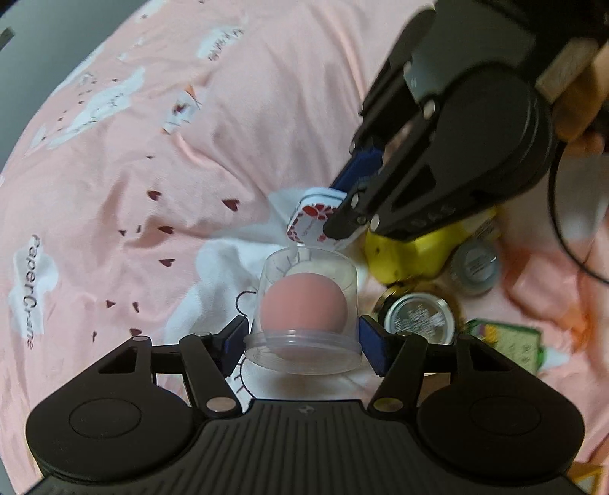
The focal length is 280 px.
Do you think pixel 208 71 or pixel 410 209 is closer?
pixel 410 209

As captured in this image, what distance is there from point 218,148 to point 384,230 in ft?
0.528

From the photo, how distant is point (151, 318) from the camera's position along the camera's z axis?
0.199m

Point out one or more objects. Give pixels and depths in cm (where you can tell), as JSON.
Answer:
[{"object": "yellow box", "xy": [404, 259], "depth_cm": 20.2}, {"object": "smaller jar", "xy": [476, 267], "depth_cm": 18.1}, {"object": "round jar", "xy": [419, 316], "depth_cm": 18.5}, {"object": "green packet", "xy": [510, 343], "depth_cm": 15.9}, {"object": "clear plastic cup", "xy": [305, 305]}]

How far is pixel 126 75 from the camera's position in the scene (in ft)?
1.356

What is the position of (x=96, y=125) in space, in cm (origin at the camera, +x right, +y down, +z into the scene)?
(-31.2, -19.3, 30.9)

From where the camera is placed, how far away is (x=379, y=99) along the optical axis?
0.444 feet

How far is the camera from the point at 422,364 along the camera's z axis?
7.7 centimetres

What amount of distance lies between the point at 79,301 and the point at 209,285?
20.8 cm

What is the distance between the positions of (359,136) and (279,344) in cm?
12.0

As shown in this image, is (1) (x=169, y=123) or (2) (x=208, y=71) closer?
(1) (x=169, y=123)

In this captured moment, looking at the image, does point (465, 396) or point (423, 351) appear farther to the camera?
point (423, 351)

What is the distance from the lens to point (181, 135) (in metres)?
0.228

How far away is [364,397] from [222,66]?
0.974 feet

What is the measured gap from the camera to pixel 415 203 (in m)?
0.091

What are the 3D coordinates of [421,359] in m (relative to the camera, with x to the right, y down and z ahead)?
(0.037, 0.033, 0.080)

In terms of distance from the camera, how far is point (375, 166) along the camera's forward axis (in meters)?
0.160

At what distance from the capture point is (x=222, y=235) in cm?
23.4
